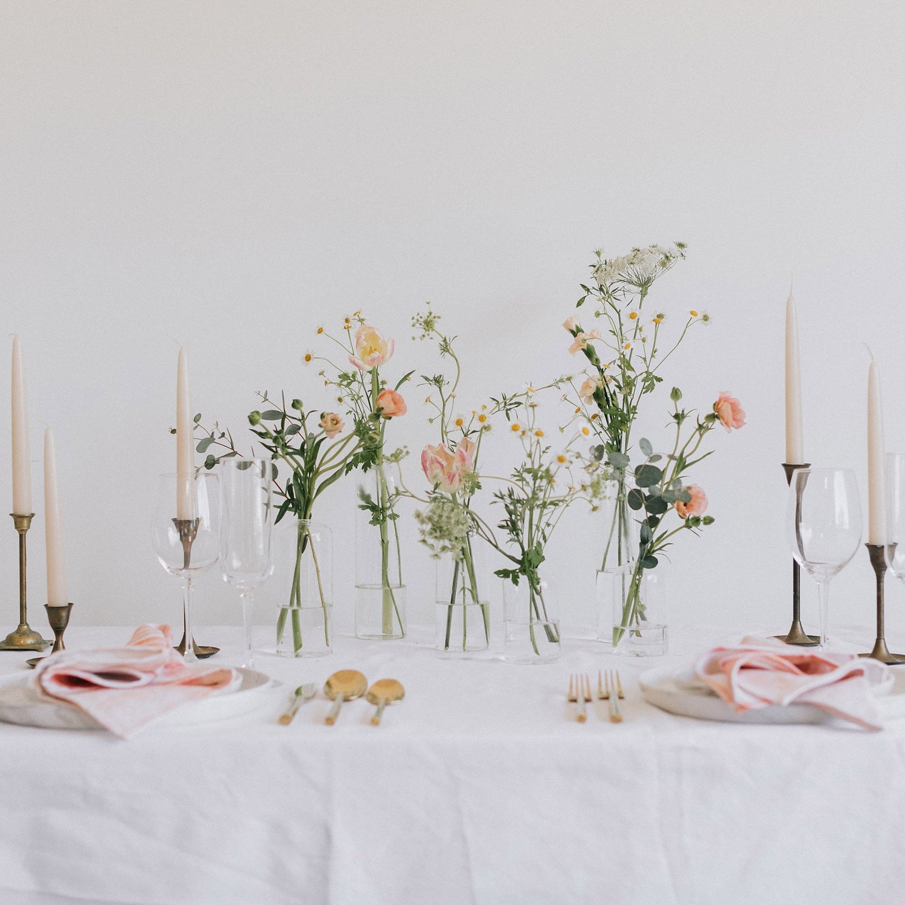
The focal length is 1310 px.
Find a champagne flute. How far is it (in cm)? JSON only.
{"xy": [247, 533], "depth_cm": 136.2}
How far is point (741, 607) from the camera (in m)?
1.819
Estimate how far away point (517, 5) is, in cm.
183.1
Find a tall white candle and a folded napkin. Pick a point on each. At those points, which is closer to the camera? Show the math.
Tall white candle: pixel (53, 527), depth ≈ 144.2 cm
Folded napkin: pixel (130, 679), depth ≈ 119.3 cm
Compare the depths: 119.3 < 144.2
Closer to the camera: folded napkin
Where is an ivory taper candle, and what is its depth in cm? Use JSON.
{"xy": [20, 439], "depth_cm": 154.3}
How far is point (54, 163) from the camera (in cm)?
188.1
